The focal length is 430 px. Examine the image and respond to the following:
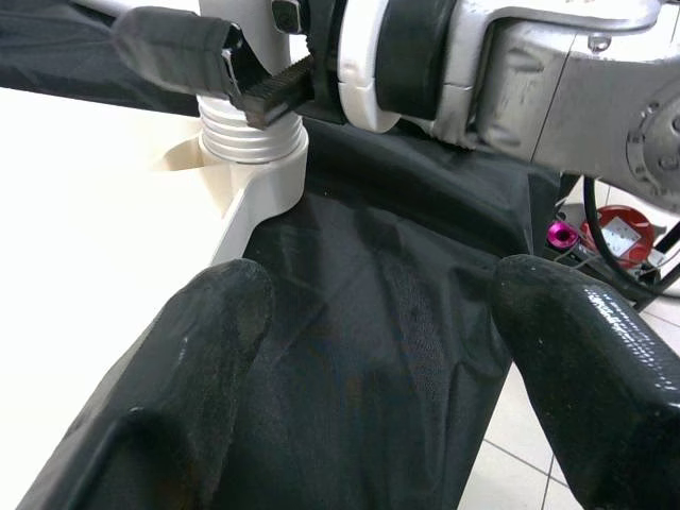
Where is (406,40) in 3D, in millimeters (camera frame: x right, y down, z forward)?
(18, -59, 120)

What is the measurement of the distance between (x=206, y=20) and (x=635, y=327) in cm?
13.9

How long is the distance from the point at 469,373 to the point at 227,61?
0.522 ft

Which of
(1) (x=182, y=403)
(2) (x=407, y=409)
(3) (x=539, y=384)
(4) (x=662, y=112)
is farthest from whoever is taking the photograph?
(2) (x=407, y=409)

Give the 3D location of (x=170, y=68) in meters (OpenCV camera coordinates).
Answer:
(-0.058, -0.062, 0.146)

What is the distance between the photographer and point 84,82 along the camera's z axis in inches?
11.83

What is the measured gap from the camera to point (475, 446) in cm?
17.8

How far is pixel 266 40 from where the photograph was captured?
157 mm

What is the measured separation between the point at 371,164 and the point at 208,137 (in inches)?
3.88

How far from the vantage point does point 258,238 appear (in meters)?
0.237

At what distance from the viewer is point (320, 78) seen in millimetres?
136

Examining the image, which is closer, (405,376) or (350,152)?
(405,376)

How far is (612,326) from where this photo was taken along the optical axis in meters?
0.065

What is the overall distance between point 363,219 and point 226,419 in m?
0.190

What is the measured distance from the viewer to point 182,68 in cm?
14.3

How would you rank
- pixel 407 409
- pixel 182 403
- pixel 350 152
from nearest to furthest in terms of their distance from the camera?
1. pixel 182 403
2. pixel 407 409
3. pixel 350 152

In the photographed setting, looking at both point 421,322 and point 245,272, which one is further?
point 421,322

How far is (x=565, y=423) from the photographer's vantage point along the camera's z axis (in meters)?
0.071

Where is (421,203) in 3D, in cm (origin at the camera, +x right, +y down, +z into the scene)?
(4.6, -2.9, 25.5)

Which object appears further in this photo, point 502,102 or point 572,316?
point 502,102

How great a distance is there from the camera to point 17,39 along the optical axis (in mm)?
325

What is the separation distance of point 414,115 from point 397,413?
118mm

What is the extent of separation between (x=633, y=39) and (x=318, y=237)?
6.54 inches
